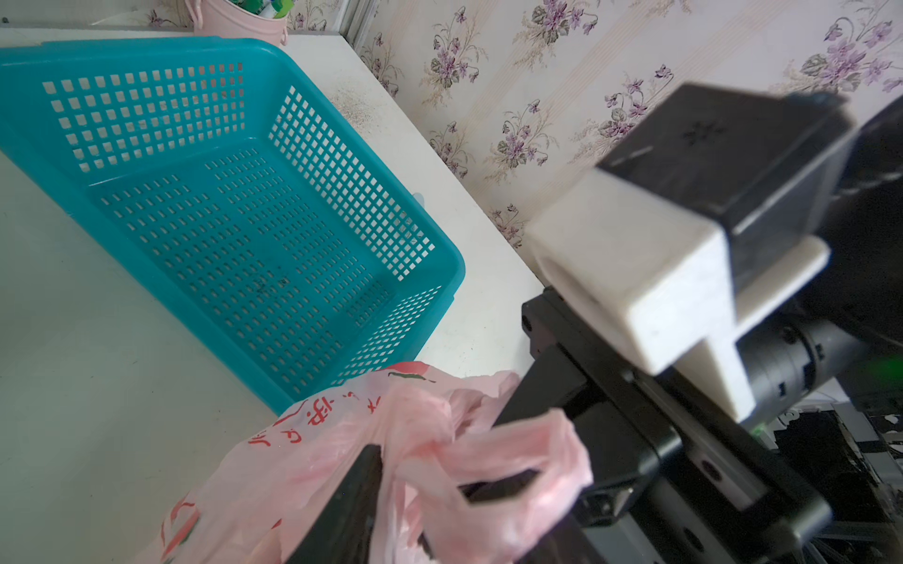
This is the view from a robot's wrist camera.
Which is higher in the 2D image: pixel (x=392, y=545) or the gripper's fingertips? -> The gripper's fingertips are higher in the 2D image.
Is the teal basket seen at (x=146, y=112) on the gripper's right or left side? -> From what I can see, left.
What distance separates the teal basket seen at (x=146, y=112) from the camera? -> 30.0 cm or so.
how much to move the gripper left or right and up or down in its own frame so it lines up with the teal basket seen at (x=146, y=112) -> You'd move 28.4 cm to the left and 8.4 cm up.
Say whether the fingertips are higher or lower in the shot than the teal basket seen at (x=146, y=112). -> In the shot, the fingertips appear lower than the teal basket seen at (x=146, y=112).
